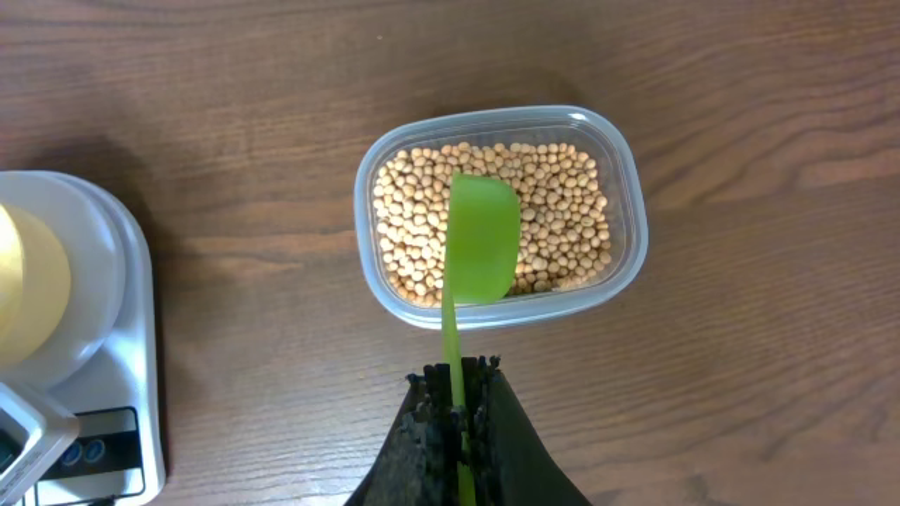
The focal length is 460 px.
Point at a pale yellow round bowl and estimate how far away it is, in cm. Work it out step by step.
Location: (35, 274)
Opposite edges: (35, 218), (35, 349)
Size in pixels = 349 - 218 = 131 px
True size ≈ 7.5 cm
Depth = focal length * true size / size in pixels = 460 * 7.5 / 131 = 26.3 cm
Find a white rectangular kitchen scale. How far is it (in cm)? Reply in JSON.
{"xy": [107, 471], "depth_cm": 28.1}
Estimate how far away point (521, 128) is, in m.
0.274
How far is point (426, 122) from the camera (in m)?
0.260
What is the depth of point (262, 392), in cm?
30.8
